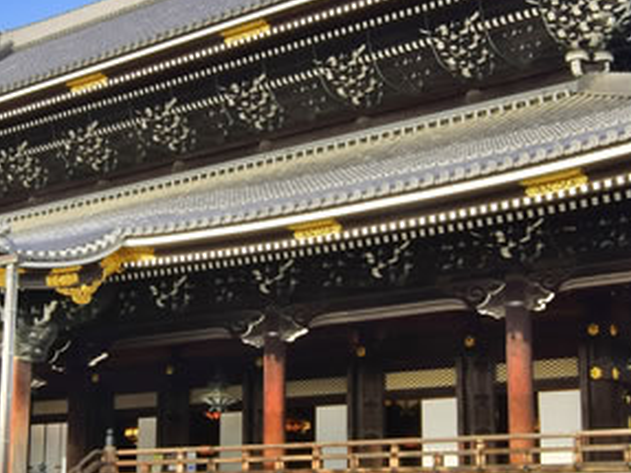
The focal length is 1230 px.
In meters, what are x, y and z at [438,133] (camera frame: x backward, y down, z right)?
(-21.16, -1.76, 2.04)

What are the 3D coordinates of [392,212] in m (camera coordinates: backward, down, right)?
(-17.86, -0.35, 1.07)

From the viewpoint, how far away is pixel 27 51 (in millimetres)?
36414

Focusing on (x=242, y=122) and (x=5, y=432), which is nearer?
(x=5, y=432)

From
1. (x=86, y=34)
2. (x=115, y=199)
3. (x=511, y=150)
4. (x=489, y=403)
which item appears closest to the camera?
(x=511, y=150)

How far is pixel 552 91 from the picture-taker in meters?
20.4

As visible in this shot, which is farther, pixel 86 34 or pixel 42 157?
pixel 86 34

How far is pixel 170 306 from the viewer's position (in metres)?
22.2

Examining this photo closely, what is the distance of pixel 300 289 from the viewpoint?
20729 mm

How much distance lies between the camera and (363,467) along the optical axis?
20.8 metres

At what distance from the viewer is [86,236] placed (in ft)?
70.8

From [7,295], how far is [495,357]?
8.06 metres

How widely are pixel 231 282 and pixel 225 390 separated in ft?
10.2

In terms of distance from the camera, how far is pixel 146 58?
22872mm

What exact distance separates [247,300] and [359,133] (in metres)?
3.72

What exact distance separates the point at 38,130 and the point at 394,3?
9126 mm

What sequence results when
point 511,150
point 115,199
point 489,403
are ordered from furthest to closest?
1. point 115,199
2. point 489,403
3. point 511,150

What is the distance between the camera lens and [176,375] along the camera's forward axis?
24553 mm

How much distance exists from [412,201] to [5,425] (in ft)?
22.6

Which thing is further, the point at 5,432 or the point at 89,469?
the point at 89,469

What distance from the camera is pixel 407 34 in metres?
21.3

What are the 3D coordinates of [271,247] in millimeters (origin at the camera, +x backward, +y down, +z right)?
(-19150, 167, -706)

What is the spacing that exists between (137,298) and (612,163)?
9.69m
